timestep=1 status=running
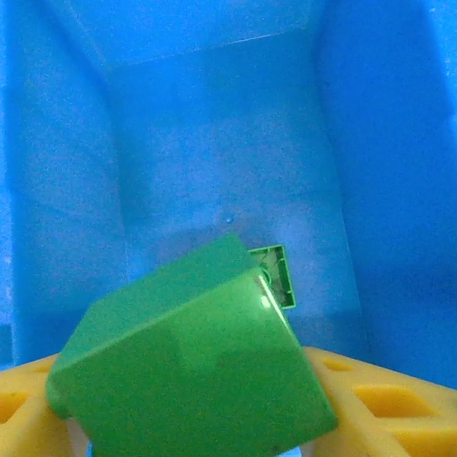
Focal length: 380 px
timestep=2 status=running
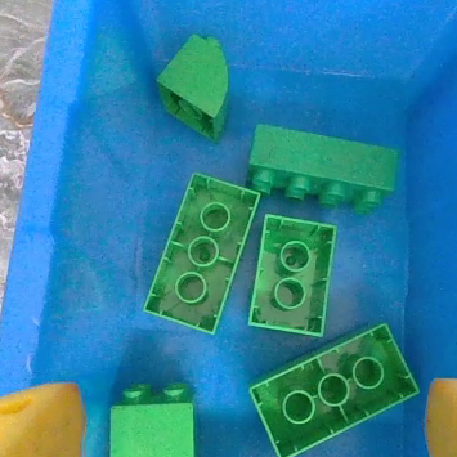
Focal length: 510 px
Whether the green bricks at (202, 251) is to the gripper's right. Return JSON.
{"result": false}
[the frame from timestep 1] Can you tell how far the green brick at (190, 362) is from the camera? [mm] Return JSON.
{"result_mm": 63}
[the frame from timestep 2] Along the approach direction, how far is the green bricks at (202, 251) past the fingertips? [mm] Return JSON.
{"result_mm": 122}
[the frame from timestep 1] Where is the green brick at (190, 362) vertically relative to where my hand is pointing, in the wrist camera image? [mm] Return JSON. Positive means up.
{"up_mm": 24}
